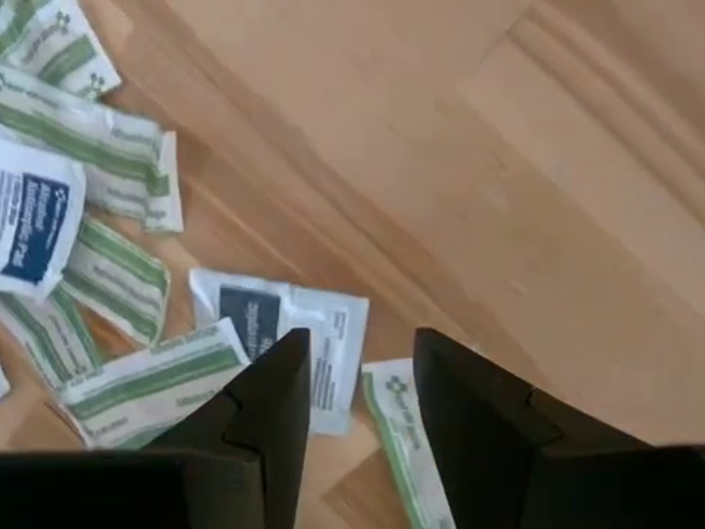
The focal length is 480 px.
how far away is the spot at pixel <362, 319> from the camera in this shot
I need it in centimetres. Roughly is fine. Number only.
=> 14
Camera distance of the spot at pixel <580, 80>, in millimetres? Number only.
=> 115
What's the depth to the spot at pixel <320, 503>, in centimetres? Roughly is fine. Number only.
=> 16
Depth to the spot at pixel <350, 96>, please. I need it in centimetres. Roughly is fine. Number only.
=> 13
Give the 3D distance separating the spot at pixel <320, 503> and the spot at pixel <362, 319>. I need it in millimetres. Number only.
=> 66
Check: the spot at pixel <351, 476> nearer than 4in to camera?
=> no
